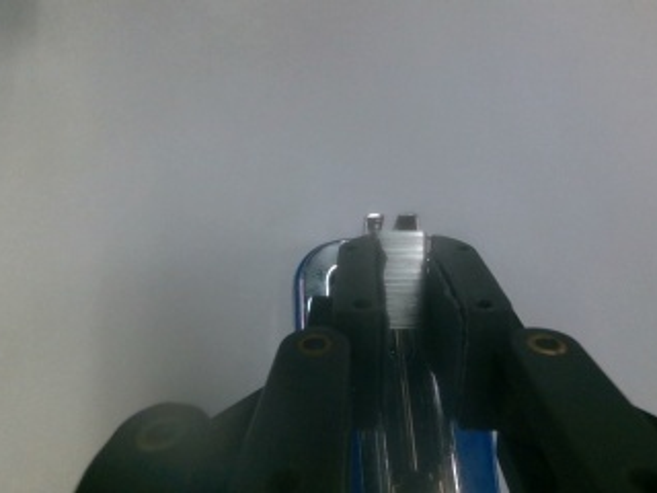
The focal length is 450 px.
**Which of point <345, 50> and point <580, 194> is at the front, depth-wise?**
point <580, 194>

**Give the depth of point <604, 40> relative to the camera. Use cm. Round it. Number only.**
20

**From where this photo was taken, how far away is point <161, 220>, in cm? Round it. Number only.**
17

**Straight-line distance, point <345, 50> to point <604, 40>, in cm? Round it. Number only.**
12

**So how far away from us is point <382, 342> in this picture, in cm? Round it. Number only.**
8

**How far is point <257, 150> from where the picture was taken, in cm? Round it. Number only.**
18

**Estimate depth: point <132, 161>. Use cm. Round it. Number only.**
18

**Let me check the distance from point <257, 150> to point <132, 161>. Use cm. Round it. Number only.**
5

